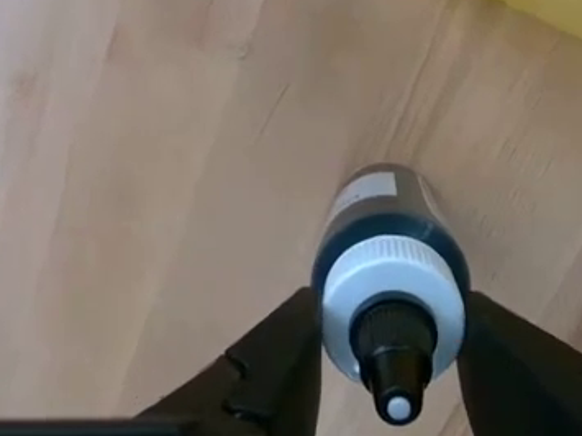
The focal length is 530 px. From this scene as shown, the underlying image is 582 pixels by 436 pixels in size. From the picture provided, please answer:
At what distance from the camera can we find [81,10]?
0.609 ft

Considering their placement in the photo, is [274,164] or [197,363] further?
[197,363]

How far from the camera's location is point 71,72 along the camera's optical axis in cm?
19.1

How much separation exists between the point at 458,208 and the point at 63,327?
6.21 inches

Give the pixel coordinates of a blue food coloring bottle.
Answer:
[391, 261]

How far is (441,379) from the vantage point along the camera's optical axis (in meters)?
0.20

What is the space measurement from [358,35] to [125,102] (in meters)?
0.08

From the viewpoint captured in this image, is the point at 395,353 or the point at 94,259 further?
the point at 94,259

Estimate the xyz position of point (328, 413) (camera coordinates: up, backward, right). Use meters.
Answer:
(-0.077, -0.208, 0.015)

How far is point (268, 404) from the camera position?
2.44 inches

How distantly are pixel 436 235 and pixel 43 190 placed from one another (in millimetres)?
156

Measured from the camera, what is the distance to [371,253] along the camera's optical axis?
96 millimetres

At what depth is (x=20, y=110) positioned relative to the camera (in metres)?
0.20

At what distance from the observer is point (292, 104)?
18.1 centimetres

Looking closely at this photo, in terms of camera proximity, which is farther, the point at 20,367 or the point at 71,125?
the point at 20,367

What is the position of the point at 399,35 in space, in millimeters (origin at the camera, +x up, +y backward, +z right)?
(59, -170, 35)

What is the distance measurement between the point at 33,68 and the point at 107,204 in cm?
5.2

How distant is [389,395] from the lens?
0.08 m
